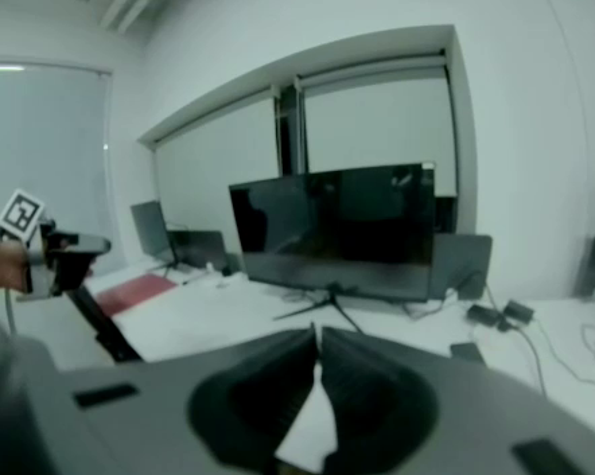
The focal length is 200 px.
(1) What's the camera depth reading for the point at [400, 92]? Measure in meters. Roughly is fine. Digits only.
Solution: 0.7
(2) Range to the point at [312, 259]? Measure in meters. Roughly is fine. Digits only.
Solution: 0.6
(3) How much further from the camera does the point at [198, 209] appear to be than the point at [467, 272]? Measure in meters. Roughly is fine. Digits only.
Solution: 0.8
(4) From this vantage point, how far off is the point at [168, 209]? Measure in meters. Roughly is fine. Digits only.
Solution: 1.6
